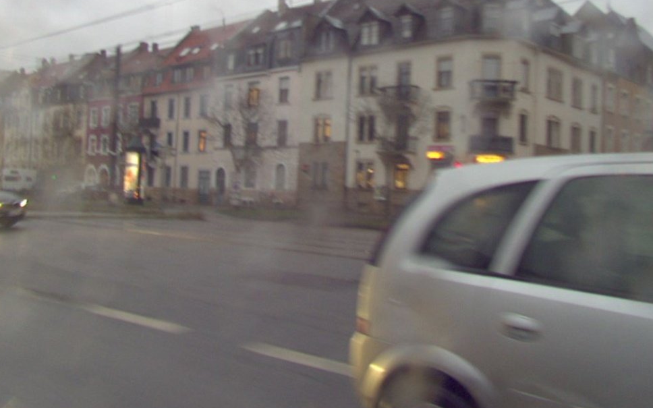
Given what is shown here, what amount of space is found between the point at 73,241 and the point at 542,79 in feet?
126

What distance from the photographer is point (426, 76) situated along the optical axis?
45.8m

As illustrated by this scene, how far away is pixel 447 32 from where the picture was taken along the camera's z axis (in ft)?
147

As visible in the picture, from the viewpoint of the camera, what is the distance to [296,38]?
5352 cm

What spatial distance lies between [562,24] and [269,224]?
2641 cm

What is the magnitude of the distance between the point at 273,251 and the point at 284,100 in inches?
1649

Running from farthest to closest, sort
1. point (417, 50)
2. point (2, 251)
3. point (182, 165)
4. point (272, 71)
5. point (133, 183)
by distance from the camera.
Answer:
point (182, 165)
point (272, 71)
point (133, 183)
point (417, 50)
point (2, 251)

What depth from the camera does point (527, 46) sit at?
44.9 meters

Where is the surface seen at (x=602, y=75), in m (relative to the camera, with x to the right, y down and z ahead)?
(22.03, -10.04, 54.23)

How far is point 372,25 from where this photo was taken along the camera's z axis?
161 feet

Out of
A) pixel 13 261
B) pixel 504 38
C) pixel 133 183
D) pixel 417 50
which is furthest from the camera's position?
pixel 133 183

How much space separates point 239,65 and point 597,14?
37.2m

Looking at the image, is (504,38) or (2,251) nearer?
(2,251)

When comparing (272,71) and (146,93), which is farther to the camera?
(146,93)

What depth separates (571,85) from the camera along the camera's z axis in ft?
166

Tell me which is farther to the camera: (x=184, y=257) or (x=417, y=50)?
(x=417, y=50)

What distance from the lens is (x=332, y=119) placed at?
51337 mm

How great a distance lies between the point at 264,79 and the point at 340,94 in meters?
9.04

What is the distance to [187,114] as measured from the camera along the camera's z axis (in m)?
64.8

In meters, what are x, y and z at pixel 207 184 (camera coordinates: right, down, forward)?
(-11.06, -1.78, 62.08)

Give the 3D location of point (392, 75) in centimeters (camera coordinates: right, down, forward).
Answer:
(469, -896, 4774)

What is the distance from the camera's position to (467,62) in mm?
43779

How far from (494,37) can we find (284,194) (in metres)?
20.6
